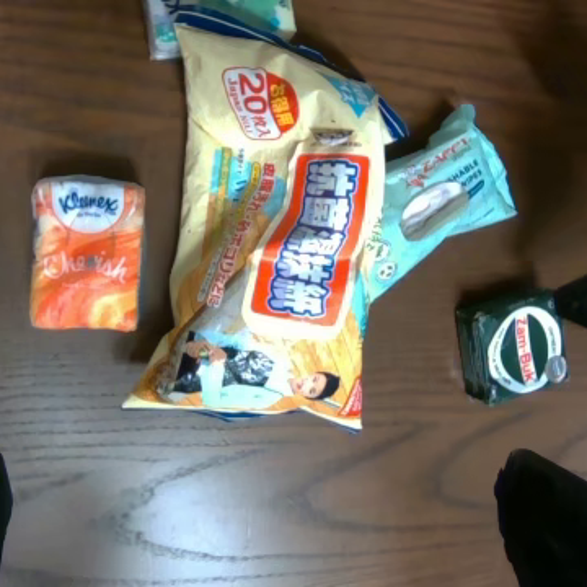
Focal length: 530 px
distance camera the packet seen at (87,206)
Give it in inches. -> The camera is 9.9 inches from the packet seen at (87,206).
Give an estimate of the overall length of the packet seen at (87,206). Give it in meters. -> Around 0.073 meters long.
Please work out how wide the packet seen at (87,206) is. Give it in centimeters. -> It measures about 5.1 centimeters.
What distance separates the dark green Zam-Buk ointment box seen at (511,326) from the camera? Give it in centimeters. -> It's roughly 31.9 centimeters from the lens.
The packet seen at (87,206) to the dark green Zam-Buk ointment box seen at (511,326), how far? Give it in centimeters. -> They're about 25.3 centimeters apart.
